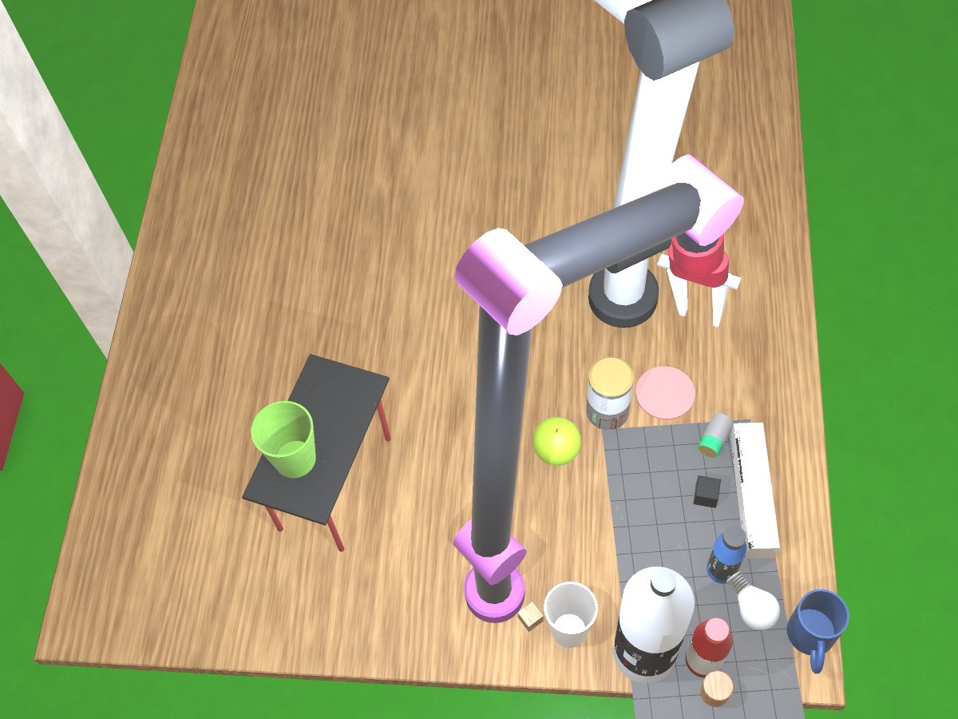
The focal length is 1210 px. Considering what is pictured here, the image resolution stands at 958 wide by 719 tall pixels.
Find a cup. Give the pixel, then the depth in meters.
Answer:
[286,437], 1.673 meters

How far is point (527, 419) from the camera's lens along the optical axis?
73.90 inches

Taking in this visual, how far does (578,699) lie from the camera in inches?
98.22

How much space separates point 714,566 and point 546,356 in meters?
0.438

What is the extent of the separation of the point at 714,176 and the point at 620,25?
1.117 m

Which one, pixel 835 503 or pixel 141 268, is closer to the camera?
pixel 141 268

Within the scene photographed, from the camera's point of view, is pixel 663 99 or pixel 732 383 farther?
pixel 732 383

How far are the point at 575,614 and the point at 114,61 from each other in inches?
93.92

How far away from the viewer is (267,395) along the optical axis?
1.919 metres

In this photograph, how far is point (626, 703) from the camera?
2486mm

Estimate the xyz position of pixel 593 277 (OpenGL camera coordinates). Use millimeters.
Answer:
(186, 133, -1957)

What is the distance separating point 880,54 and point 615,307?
1.791 metres

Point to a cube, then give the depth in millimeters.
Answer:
(530, 617), 1699 millimeters

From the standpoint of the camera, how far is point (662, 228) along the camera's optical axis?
1181 millimetres

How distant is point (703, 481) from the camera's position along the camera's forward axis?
5.831ft

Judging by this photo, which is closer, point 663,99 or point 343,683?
point 663,99

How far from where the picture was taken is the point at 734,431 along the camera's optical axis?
1.811 metres

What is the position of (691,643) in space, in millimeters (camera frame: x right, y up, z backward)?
(284, -379, -1612)

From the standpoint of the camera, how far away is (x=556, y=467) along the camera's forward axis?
6.023 ft
